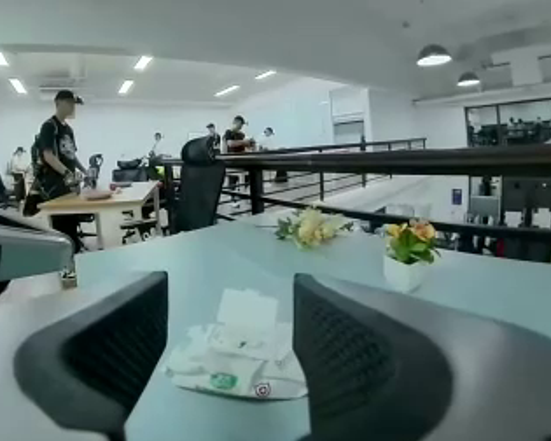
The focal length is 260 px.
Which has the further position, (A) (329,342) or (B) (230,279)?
(B) (230,279)

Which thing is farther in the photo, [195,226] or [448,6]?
[448,6]

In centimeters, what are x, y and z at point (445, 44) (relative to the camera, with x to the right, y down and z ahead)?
(349.8, -315.2, 408.1)

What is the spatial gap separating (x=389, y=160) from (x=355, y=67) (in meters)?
3.979

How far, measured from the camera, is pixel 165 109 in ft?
17.230

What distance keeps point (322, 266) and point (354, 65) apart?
4316 millimetres

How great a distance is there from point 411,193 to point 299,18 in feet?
13.910

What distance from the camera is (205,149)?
1.417 metres

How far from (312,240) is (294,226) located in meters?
0.088

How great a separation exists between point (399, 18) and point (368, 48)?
2.431 feet

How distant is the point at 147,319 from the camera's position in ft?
0.280

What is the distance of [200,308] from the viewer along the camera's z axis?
1.670 ft

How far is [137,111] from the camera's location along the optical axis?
5102mm

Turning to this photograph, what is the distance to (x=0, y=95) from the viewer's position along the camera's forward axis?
11.912 feet

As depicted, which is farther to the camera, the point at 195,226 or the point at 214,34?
the point at 214,34

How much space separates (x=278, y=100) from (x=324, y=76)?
1980 mm

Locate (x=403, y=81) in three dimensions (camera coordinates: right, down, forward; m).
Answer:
(2.785, -2.730, 4.851)

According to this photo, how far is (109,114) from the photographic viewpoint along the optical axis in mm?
4766

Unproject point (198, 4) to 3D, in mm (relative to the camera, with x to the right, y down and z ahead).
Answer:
(-777, -2302, 2131)

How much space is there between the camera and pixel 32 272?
139 mm

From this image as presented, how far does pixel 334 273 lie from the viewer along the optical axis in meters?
0.639

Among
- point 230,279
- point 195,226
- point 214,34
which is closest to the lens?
point 230,279

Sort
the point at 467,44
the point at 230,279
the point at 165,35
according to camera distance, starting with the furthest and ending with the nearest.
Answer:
the point at 467,44 > the point at 165,35 > the point at 230,279
